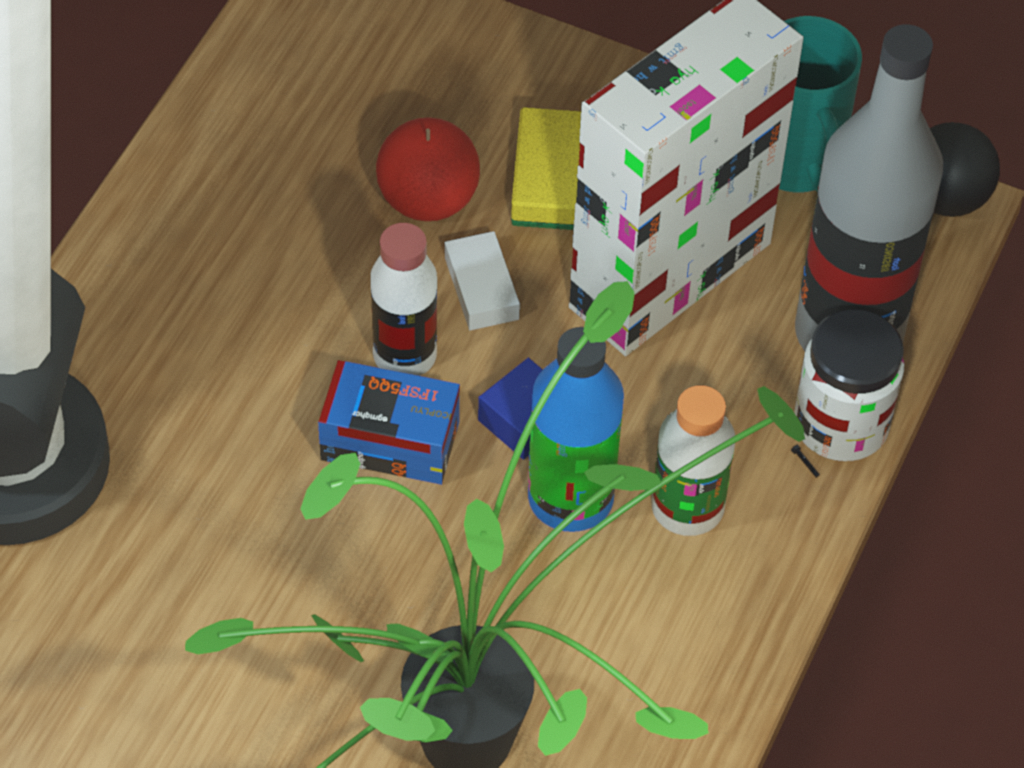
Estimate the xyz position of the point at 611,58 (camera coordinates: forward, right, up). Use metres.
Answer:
(2.151, 0.073, 0.240)

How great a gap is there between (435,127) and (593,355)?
0.994ft

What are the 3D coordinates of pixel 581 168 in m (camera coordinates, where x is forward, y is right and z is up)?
(1.891, 0.045, 0.140)

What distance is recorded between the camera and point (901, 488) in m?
3.044

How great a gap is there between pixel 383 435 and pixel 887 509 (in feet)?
4.016

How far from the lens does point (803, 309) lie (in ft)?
6.505

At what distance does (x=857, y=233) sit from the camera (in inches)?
73.67

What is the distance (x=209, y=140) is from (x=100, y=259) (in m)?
0.128

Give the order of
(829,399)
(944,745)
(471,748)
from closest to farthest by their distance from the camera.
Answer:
1. (471,748)
2. (829,399)
3. (944,745)

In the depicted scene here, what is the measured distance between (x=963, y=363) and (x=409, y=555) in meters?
1.351

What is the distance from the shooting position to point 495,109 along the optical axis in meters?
2.121

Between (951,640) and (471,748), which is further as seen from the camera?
(951,640)

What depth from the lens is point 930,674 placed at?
2.922m

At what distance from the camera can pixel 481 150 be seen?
2100 millimetres

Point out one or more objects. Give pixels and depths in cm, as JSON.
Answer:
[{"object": "sponge", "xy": [546, 169], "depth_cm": 205.7}]

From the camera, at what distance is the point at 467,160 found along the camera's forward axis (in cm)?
202.4

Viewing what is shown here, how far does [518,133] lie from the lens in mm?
2077

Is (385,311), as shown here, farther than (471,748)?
Yes
